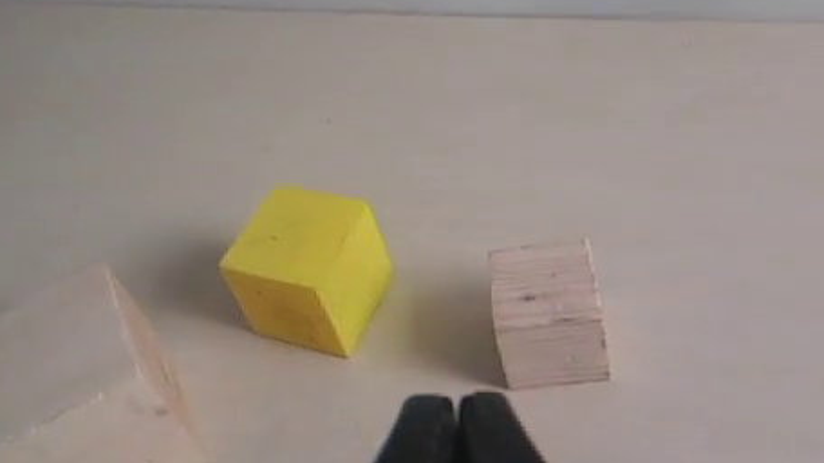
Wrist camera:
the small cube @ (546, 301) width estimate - 0.049 meters
